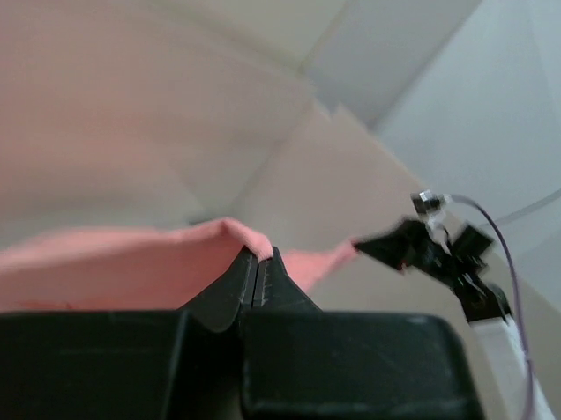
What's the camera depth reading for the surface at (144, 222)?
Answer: 936mm.
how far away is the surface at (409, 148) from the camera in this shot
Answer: 1477mm.
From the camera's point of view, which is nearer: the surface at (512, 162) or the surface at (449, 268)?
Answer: The surface at (449, 268).
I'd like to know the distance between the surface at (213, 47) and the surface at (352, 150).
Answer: 440mm.
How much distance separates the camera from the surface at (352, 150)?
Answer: 917mm.
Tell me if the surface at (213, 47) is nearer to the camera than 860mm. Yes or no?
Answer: Yes.
